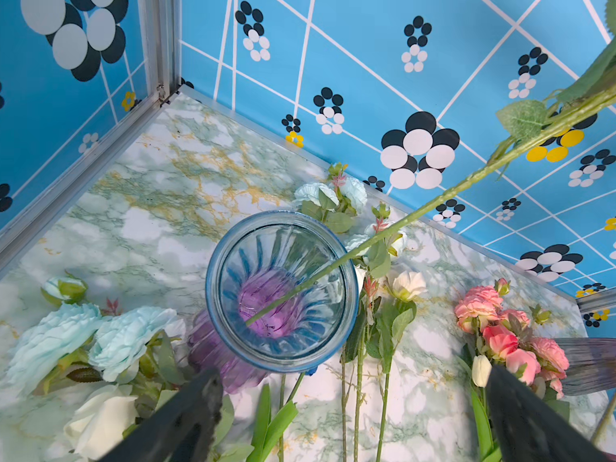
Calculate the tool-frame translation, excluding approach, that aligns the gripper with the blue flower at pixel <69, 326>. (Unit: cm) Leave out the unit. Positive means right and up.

-24.5, -9.0

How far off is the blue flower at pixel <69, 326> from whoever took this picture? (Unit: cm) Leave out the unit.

23.5

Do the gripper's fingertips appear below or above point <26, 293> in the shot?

below

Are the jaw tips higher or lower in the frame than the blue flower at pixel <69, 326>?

lower

